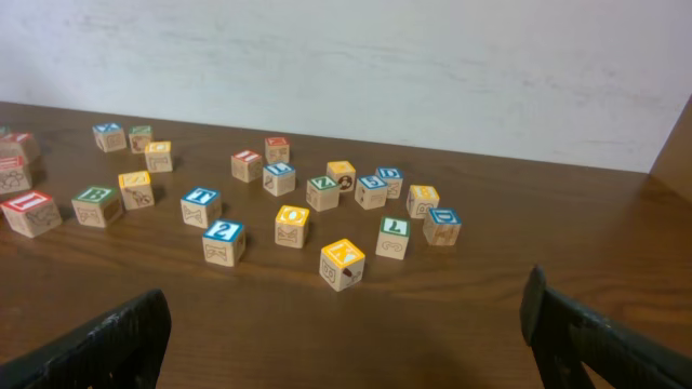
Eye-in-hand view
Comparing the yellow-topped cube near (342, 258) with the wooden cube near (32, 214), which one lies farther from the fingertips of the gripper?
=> wooden cube
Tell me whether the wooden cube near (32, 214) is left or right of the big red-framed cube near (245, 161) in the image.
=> left
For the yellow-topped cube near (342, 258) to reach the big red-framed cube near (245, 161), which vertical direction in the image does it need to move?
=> up
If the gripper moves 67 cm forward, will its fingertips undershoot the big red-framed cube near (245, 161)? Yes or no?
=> no
